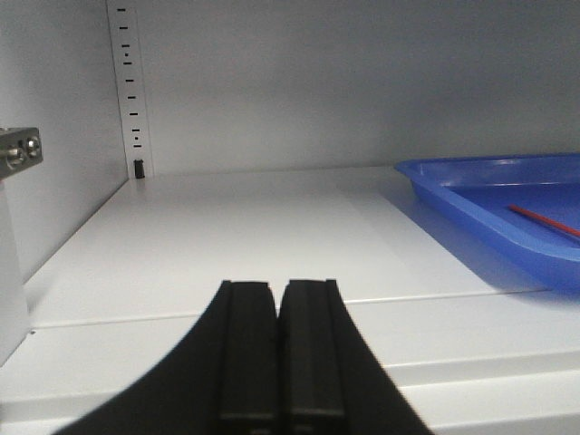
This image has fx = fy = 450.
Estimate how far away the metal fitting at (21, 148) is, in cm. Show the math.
Physical span ≈ 1.8 cm
Edge pixels: (21, 128), (21, 170)
Apparent span = 170 - 128 = 42 px
Distance = focal length * physical span / apparent span = 450 * 1.8 / 42 = 19.3 cm
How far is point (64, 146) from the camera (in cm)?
36.6
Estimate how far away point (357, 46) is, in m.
0.56
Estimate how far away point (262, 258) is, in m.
0.31
